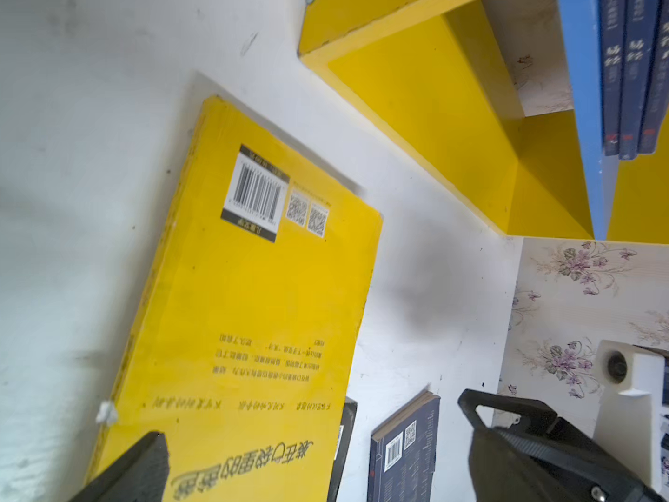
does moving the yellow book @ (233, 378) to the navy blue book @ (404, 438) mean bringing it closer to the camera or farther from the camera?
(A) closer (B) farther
B

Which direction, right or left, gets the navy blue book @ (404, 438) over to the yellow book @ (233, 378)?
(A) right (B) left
B

